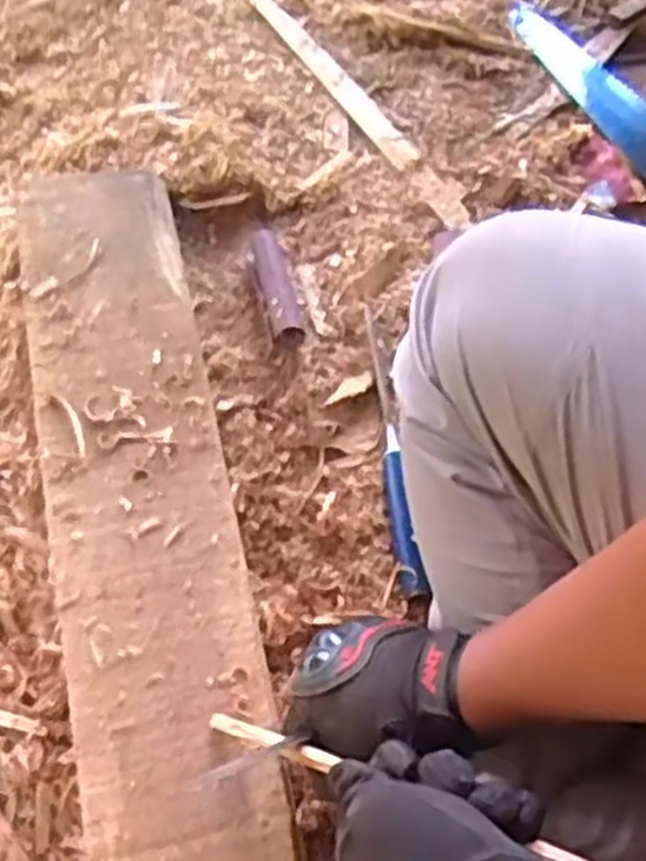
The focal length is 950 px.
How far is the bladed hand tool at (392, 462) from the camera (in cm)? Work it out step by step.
Edges: (365, 310), (416, 603)
True size across the line of sight ≈ 21.9 cm
Size in pixels = √((416 - 365)² + (603 - 310)²) = 297 px
Distance from the camera = focal length · true size / size in pixels = 950 · 21.9 / 297 = 70.1 cm
